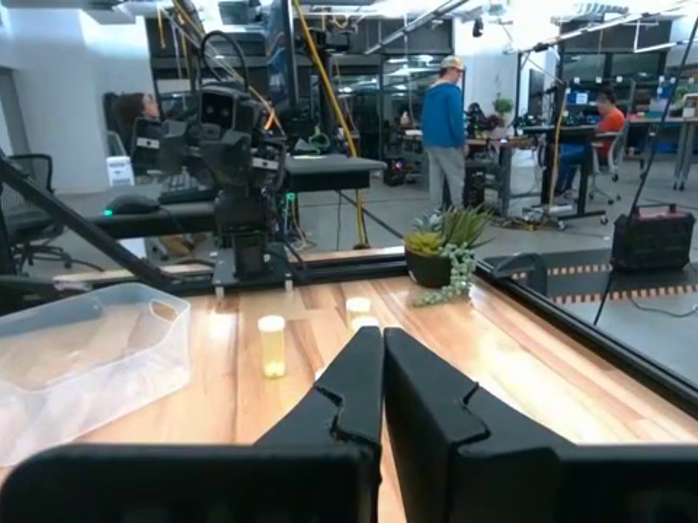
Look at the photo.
depth of the surface at (x=615, y=131) (centimeters)	473
less depth (the surface at (x=602, y=201) vs the surface at (x=230, y=276))	surface at (x=230, y=276)
the surface at (x=649, y=74) camera depth (centimeters)	525
depth reading for the surface at (x=380, y=34) (centimeters)	526
the surface at (x=668, y=146) observed depth (centimeters)	570
distance the surface at (x=615, y=131) to the surface at (x=230, y=276) (centimeters)	508
